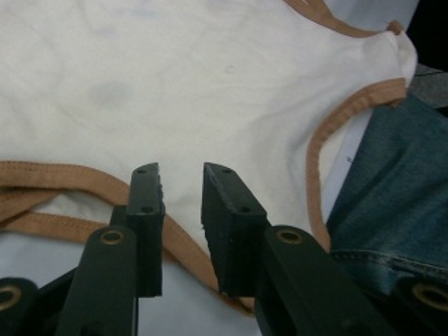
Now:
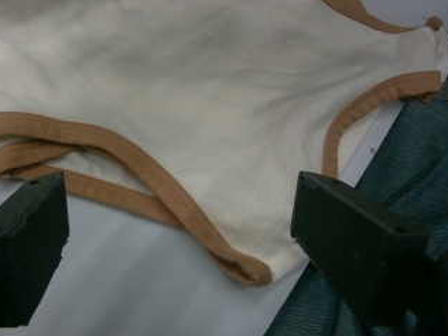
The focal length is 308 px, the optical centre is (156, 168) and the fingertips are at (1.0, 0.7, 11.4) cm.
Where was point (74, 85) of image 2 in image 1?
[51, 121]
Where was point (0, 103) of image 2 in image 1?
out of view
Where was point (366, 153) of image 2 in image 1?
[344, 162]
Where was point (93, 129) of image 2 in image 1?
[78, 169]
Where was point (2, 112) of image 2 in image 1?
out of view
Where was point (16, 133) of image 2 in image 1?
out of view
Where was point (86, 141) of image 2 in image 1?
[73, 184]
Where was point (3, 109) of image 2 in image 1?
out of view
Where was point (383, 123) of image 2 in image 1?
[357, 130]
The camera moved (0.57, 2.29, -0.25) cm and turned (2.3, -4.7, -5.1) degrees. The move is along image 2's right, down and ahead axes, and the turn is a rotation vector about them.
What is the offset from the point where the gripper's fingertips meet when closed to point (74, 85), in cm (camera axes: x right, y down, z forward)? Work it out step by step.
Match in image 1: (51, 121)
Lens distortion: small
Without the rotation = (51, 121) rotated by (-2.3, 4.7, 5.1) degrees = (83, 127)
Disparity in y = 127 - 85 = 42 px
Pixels from centre = 127 - 168 = -41 px
Depth = (focal length * move down - pixels from centre * move ahead) / disparity = (308 * 2.29 - (-41) * (-0.25)) / 42 = (705.32 - 10.25) / 42 = 695.07 / 42 = 16.5 cm
Right of the camera = (x - centre x) * depth / focal length = (74 - 156) * 16.5 / 308 = -4.4 cm
Down from the camera = (y - centre y) * depth / focal length = (85 - 168) * 16.5 / 308 = -4.4 cm
From the fingertips = (right, down, depth) - fingertips = (-4.4, -4.4, 16.5) - (1.0, 0.7, 11.4) = (-5.4, -5.1, 5.1) cm
Is that point where the fingertips would close? no
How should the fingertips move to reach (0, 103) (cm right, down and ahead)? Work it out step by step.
Match in image 1: out of view, so can't triangulate
Estimated depth: about 15.0 cm
Right of the camera = (x - centre x) * depth / focal length = (0 - 156) * 15.0 / 308 = -7.6 cm
Down from the camera = (y - centre y) * depth / focal length = (103 - 168) * 15.0 / 308 = -3.2 cm
From the fingertips = (right, down, depth) - fingertips = (-7.6, -3.2, 15.0) - (1.0, 0.7, 11.4) = (-8.6, -3.9, 3.6) cm
Is that point where the fingertips would close? no
